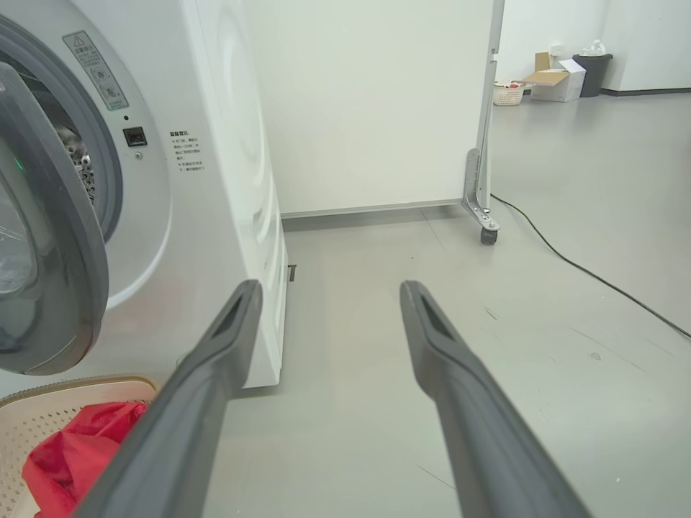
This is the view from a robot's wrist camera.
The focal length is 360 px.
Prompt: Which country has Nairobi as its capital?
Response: Kenya

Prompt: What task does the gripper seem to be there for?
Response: It seems to be there to move laundry into or out of a machine.

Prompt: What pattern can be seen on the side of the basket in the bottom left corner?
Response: Rows of small holes

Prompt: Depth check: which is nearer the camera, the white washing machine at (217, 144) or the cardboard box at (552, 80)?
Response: white washing machine

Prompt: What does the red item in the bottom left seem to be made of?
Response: Fabric

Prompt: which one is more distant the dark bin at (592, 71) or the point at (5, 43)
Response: dark bin at (592, 71)

